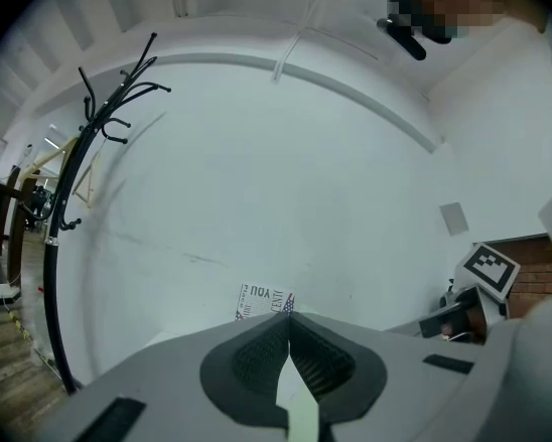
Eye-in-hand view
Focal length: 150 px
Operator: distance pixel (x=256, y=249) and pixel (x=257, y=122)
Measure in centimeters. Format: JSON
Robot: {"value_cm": 54.5}
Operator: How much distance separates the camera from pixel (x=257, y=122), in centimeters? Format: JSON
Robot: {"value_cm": 62.1}
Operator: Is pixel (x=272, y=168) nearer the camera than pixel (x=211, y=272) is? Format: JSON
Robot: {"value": false}
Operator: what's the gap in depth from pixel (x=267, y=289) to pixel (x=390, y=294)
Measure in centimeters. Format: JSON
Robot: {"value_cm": 8.1}
